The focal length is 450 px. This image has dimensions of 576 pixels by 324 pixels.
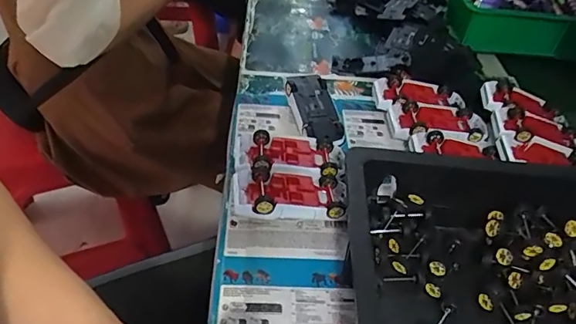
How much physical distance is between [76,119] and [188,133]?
195mm

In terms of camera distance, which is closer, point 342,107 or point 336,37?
point 342,107

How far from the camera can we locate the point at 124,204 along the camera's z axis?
1.020 meters

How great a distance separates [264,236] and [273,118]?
19.3 centimetres

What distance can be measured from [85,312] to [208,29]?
141.9cm

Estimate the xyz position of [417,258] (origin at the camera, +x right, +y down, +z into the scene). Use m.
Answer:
(0.129, 0.096, 0.448)

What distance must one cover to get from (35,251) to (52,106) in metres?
0.502

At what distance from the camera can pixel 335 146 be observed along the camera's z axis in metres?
0.549

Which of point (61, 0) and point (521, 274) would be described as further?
point (61, 0)

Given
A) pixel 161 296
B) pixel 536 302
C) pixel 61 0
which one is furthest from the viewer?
pixel 61 0

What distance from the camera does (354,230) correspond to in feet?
1.221

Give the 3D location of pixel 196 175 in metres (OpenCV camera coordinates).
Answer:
(-0.177, 0.026, 0.872)

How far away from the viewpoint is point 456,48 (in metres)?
0.760

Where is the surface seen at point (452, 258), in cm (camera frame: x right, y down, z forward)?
(16.4, 9.6, 45.0)

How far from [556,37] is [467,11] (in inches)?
6.90

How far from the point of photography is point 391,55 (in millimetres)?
714

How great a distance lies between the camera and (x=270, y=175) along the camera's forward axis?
1.608 feet

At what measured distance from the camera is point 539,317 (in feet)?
1.362

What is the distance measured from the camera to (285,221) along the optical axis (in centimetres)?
47.7

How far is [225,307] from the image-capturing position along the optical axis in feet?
1.346

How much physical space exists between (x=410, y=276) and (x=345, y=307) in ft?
0.228

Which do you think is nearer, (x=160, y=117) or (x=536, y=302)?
(x=536, y=302)

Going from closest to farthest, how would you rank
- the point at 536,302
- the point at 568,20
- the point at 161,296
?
1. the point at 536,302
2. the point at 161,296
3. the point at 568,20
